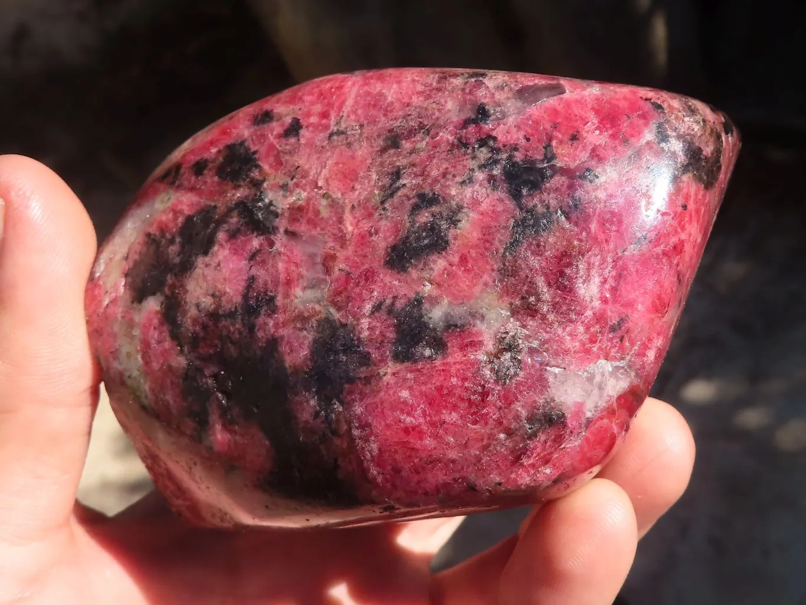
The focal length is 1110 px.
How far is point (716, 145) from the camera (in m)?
0.199
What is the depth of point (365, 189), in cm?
19.6
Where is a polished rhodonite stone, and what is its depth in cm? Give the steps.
Position in the image: (401, 292)
Edges: (111, 389), (725, 185)
Apparent span = sqrt((725 - 111)**2 + (389 - 185)**2) = 647 px
Physical span ~ 11.2 cm
Depth = focal length * physical span / apparent span = 1110 * 11.2 / 647 = 19.2 cm
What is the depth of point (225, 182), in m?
0.205
